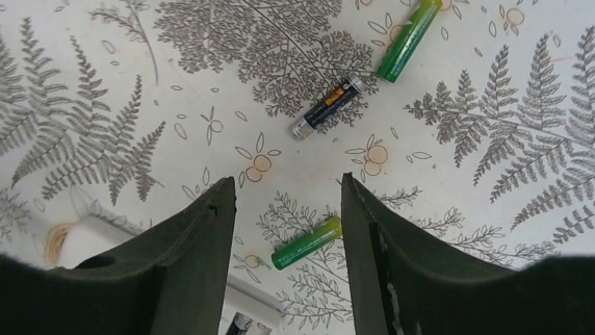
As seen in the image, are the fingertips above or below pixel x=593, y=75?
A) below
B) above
A
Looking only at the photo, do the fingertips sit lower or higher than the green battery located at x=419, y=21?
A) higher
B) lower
B
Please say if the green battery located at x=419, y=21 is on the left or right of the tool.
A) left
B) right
B
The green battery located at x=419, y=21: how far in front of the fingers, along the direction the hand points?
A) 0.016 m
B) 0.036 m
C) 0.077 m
C
